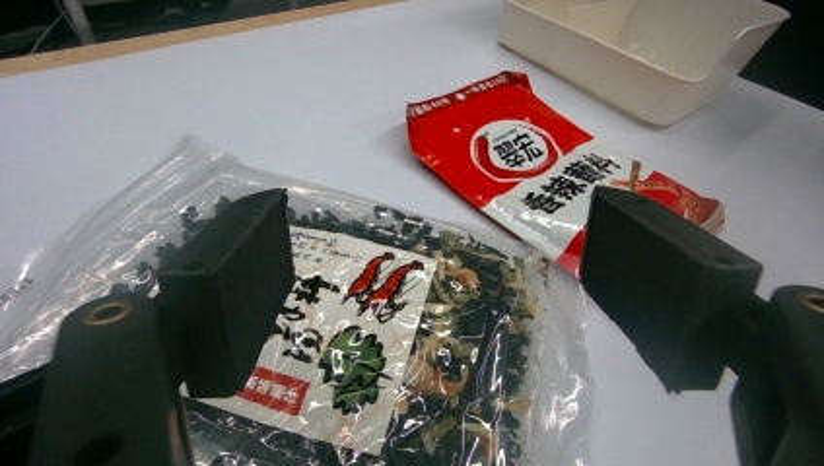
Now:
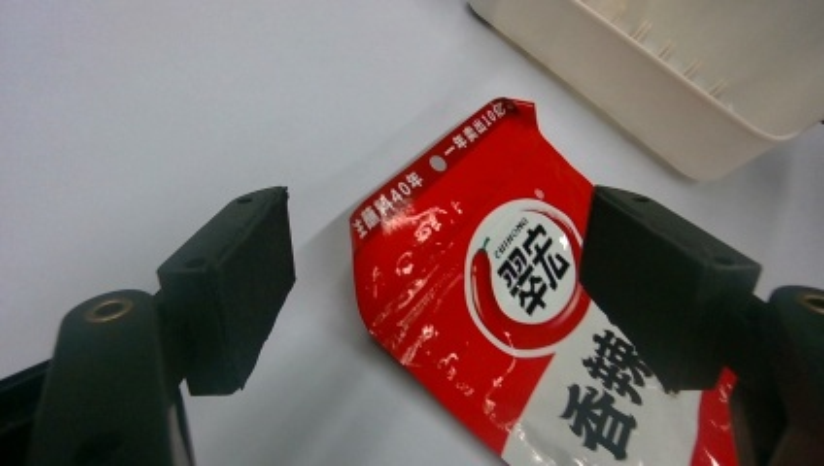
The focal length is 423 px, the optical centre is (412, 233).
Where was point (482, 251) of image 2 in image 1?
[484, 137]
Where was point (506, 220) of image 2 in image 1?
[502, 126]
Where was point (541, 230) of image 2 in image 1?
[526, 135]
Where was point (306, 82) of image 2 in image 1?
[393, 74]
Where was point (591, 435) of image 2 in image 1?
[535, 206]
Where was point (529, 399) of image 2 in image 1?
[502, 194]
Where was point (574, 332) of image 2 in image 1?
[538, 176]
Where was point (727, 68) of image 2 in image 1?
[697, 63]
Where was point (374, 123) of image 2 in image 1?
[430, 90]
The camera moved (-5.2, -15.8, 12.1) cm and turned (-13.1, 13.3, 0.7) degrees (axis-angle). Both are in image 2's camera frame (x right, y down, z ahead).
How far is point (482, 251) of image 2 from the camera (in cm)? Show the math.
Match in image 1: (484, 137)
Lens distortion: small
Corrected for the turn = (484, 137) rotated by (13.1, -13.3, -0.7) degrees = (385, 29)
Parallax in y = 29 - 251 = -222 px
Pixels from centre = 29 - 233 = -204 px
Depth = (focal length * move down - pixels from centre * move ahead) / parallax = (423 * (-15.8) - (-204) * 12.1) / (-222) = (-6683.4 - (-2468.4)) / (-222) = -4215 / (-222) = 19.0 cm
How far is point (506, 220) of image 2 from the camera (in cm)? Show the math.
Match in image 1: (502, 126)
Lens distortion: small
Corrected for the turn = (502, 126) rotated by (13.1, -13.3, -0.7) degrees = (404, 18)
Parallax in y = 18 - 220 = -202 px
Pixels from centre = 18 - 233 = -215 px
Depth = (focal length * move down - pixels from centre * move ahead) / parallax = (423 * (-15.8) - (-215) * 12.1) / (-202) = (-6683.4 - (-2601.5)) / (-202) = -4081.9 / (-202) = 20.2 cm
